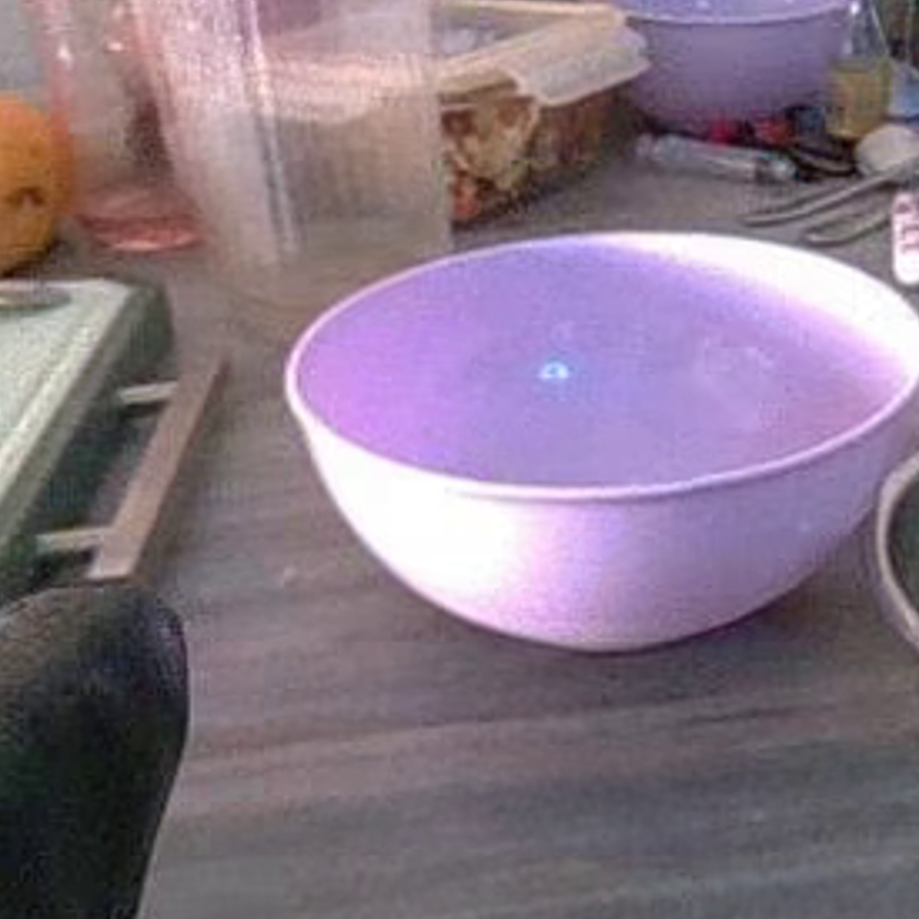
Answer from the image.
[request] The bowl located at [599, 439] less wide than 6cm?
[reply] No.
[request] What's the distance to the bowl located at [599, 439] from the camera position? Roughly is fine.
[reply] It's roughly 34cm from the lens.
